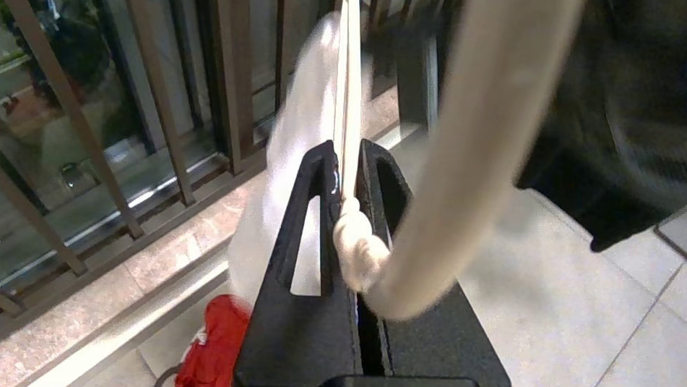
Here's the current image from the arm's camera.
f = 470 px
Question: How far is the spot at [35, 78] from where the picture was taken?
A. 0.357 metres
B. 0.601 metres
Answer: B

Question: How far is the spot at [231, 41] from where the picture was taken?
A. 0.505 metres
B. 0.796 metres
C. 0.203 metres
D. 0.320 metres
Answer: B

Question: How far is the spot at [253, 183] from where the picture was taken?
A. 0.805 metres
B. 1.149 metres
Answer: B

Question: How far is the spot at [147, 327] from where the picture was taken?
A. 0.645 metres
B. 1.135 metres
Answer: B

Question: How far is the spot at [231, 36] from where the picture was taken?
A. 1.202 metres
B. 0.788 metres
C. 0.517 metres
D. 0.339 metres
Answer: B

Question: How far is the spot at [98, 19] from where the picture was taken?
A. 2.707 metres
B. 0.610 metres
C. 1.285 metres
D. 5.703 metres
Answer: B

